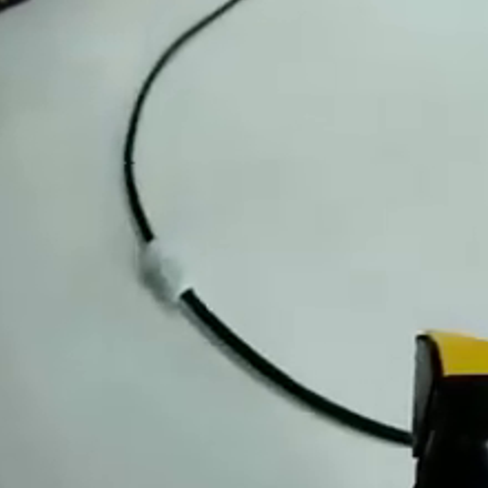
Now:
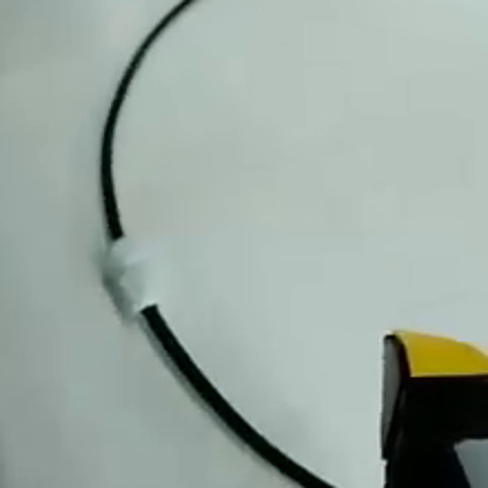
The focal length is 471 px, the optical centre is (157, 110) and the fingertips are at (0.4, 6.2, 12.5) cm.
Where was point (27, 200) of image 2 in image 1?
[64, 220]
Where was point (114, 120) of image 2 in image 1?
[131, 146]
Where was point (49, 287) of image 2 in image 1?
[95, 288]
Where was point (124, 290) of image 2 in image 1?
[164, 280]
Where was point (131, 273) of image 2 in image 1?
[167, 265]
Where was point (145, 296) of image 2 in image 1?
[181, 282]
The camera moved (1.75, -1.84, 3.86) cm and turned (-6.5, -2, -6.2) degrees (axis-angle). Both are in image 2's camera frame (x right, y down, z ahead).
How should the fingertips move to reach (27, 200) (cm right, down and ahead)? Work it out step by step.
Same point in image 1: (64, 220)
Lens distortion: small
With the camera's turn undone = (64, 220) rotated by (6.5, 2, 6.2) degrees = (74, 155)
Parallax in x = 74 − 27 = 47 px
Pixels from centre = 74 − 157 = -83 px
Depth = (focal length × move right − pixels from centre × move ahead) ÷ parallax = (471 × 1.75 − (-83) × 3.86) ÷ 47 = (824.25 − (-320.38)) ÷ 47 = 1144.63 ÷ 47 = 24.4 cm
Right of the camera ≈ -7.0 cm
Down from the camera ≈ 4.8 cm
From the fingertips = (right, down, depth) − fingertips = (-7.0, 4.8, 24.4) − (0.4, 6.2, 12.5) = (-7.4, -1.4, 11.9) cm
Between the fingers? no
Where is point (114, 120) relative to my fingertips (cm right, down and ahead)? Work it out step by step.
Same point in image 1: (131, 146)
Lens distortion: small
With the camera's turn undone = (131, 146) rotated by (6.5, 2, 6.2) degrees = (147, 90)
Parallax in x = 147 − 114 = 33 px
Pixels from centre = 147 − 157 = -10 px
Depth = (focal length × move right − pixels from centre × move ahead) ÷ parallax = (471 × 1.75 − (-10) × 3.86) ÷ 33 = (824.25 − (-38.6)) ÷ 33 = 862.85 ÷ 33 = 26.1 cm
Right of the camera = (x − centre x) × depth ÷ focal length = (114 − 157) × 26.1 ÷ 471 = -2.4 cm
Down from the camera = (y − centre y) × depth ÷ focal length = (120 − 110) × 26.1 ÷ 471 = 0.6 cm
From the fingertips = (right, down, depth) − fingertips = (-2.4, 0.6, 26.1) − (0.4, 6.2, 12.5) = (-2.8, -5.6, 13.6) cm
Between the fingers? no
